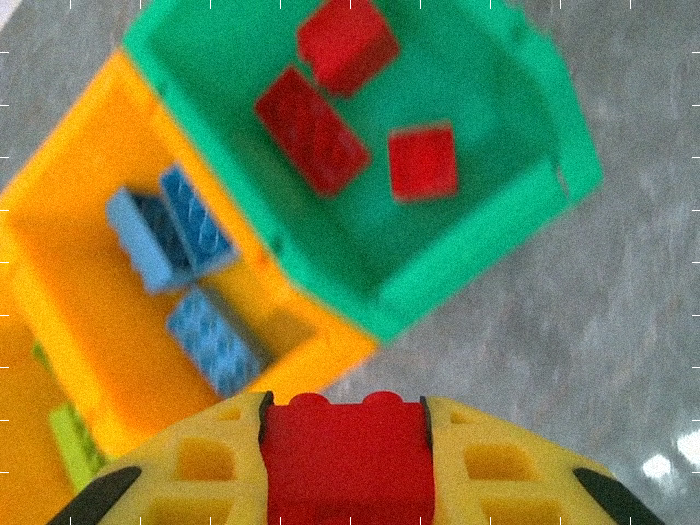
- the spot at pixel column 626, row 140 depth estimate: 0.199m
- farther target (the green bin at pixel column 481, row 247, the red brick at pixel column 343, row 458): The green bin
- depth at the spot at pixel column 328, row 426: 0.073m
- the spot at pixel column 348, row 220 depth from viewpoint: 0.240m
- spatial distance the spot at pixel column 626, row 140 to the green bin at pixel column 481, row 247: 0.090m
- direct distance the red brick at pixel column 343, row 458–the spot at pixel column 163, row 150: 0.237m
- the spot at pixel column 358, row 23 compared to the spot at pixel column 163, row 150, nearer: The spot at pixel column 358, row 23
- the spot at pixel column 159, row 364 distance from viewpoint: 0.237m
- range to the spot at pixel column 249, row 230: 0.174m
